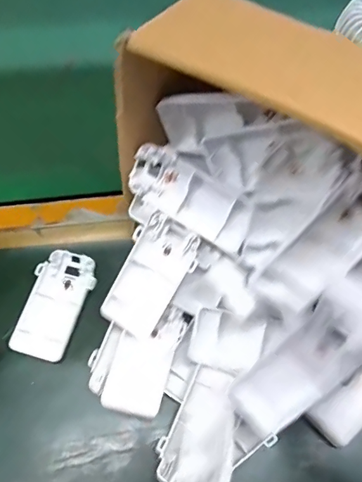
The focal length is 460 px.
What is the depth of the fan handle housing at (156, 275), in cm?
36.1
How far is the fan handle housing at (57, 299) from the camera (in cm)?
39.2
